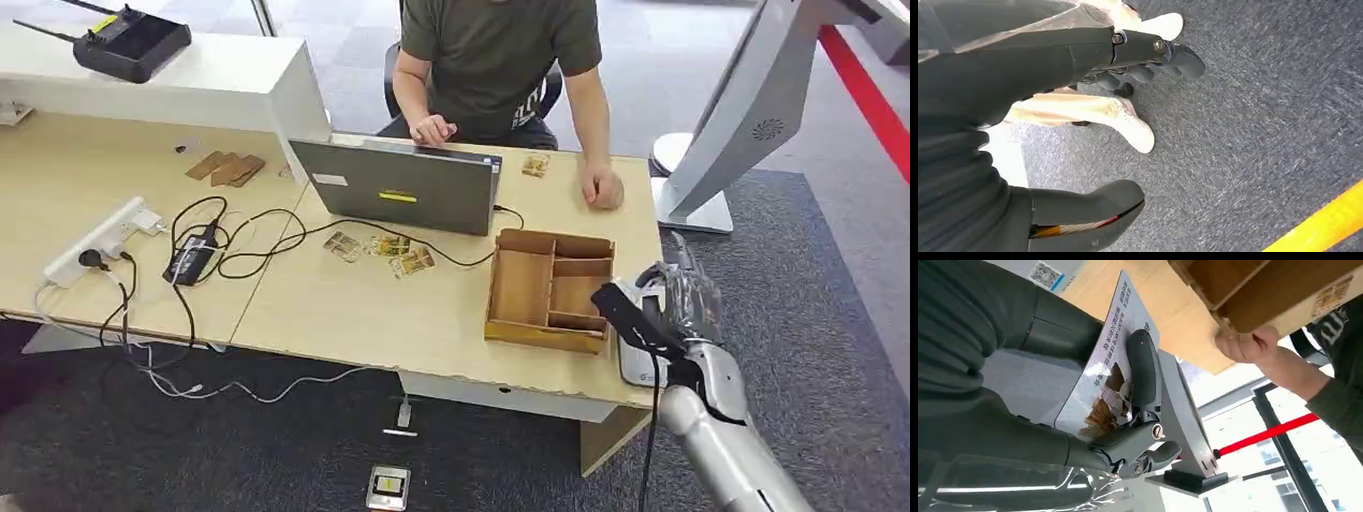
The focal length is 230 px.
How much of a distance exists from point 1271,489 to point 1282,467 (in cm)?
32.5

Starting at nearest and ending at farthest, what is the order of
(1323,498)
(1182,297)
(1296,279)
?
(1296,279) → (1182,297) → (1323,498)

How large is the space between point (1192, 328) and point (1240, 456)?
3290mm

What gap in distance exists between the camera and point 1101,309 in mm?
295

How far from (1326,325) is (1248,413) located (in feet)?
8.963

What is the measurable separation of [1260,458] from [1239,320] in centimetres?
339.3

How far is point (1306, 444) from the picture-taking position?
8.918 feet

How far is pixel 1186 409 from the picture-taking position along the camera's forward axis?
4.295ft

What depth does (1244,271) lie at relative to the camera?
151 millimetres

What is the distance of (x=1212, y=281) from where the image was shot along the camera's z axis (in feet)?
0.554

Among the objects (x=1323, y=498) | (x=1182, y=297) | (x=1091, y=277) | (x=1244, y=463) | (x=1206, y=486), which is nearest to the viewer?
(x=1091, y=277)

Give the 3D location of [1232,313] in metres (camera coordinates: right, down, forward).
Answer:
(0.075, -0.061, 0.184)

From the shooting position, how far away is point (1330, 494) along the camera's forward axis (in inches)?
97.10

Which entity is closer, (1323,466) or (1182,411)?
(1182,411)

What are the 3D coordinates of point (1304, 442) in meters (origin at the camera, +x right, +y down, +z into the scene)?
(1.995, 0.673, 2.731)

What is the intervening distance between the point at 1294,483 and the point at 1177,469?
7.506ft

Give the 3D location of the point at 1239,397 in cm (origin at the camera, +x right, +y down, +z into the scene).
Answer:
(131.7, 13.7, 302.6)

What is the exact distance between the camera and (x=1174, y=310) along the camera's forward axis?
335 mm

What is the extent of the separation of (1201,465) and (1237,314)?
104.0 cm

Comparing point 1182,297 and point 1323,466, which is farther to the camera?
point 1323,466

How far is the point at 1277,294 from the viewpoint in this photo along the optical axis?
16.2cm

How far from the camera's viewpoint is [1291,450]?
8.849ft
